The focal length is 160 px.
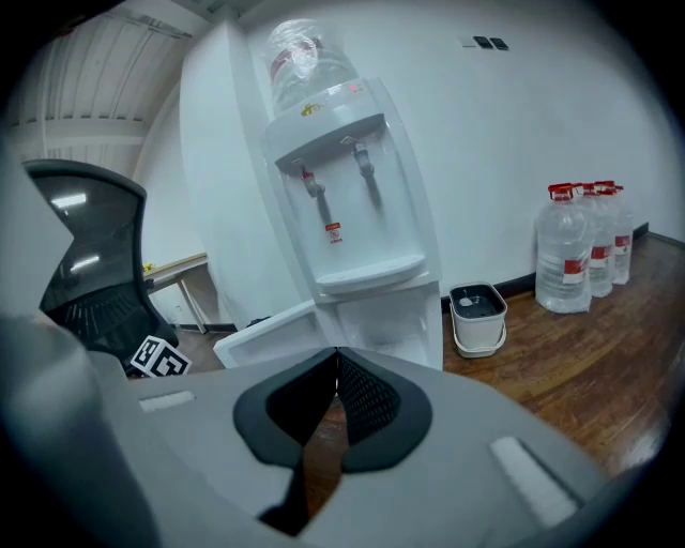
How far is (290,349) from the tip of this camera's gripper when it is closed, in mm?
372

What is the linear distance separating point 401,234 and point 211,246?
90.7cm

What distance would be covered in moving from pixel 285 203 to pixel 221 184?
550 mm

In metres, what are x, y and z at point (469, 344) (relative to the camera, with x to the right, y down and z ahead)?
(0.416, 0.243, 0.415)

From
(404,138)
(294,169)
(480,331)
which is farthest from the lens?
(480,331)

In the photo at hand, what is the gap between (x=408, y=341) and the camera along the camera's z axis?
20.40 inches

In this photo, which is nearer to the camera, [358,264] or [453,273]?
[358,264]

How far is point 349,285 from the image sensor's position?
33.0 cm

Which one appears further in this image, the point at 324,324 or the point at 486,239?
the point at 486,239

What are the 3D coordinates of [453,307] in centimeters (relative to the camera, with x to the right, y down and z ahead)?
(37.9, 13.0, 47.5)

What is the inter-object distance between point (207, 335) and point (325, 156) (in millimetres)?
2116

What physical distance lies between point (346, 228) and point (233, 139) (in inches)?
26.82

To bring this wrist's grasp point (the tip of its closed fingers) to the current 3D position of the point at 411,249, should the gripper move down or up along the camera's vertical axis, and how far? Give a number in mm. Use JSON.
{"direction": "up", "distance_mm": 92}

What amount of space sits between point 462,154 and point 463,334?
667 mm

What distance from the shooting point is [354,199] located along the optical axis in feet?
1.04

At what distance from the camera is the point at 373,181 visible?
0.29 meters

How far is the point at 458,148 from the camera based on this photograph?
461 mm

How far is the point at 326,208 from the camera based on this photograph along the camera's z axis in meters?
0.34

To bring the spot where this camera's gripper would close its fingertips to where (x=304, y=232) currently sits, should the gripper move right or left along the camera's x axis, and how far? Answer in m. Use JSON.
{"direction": "left", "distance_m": 0.075}

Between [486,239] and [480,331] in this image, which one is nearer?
[480,331]

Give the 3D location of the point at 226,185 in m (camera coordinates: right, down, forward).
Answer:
(-0.504, -0.368, 0.576)

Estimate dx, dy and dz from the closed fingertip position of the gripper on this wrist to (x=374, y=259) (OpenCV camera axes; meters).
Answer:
(0.078, -0.074, 0.237)

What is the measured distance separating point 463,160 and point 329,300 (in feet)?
2.37

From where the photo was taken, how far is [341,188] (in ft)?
1.03

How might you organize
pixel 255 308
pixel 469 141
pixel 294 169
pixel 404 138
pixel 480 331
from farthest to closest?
pixel 255 308
pixel 469 141
pixel 480 331
pixel 294 169
pixel 404 138

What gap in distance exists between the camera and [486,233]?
535 mm

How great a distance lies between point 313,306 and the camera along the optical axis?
39.8 centimetres
